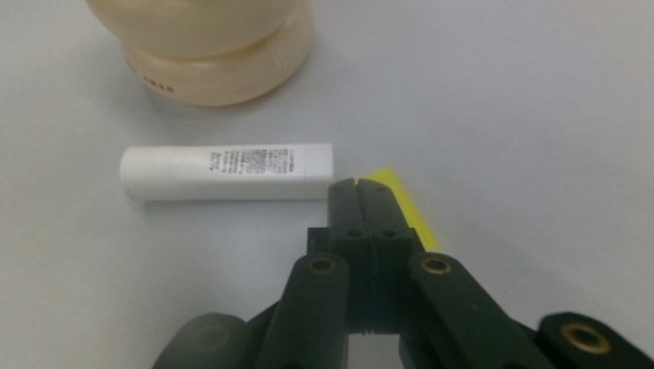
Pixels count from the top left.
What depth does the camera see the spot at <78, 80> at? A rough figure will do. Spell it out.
Twenty centimetres.
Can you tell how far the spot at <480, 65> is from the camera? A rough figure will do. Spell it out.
Twenty centimetres.
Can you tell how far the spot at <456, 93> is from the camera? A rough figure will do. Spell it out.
Nineteen centimetres.
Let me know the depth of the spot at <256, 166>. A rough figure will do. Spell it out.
Fourteen centimetres.
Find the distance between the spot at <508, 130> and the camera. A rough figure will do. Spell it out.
Eighteen centimetres.
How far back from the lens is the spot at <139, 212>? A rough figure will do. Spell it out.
Sixteen centimetres.
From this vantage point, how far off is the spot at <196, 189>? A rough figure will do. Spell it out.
Fifteen centimetres.
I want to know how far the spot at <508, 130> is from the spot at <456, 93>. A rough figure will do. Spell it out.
Three centimetres.
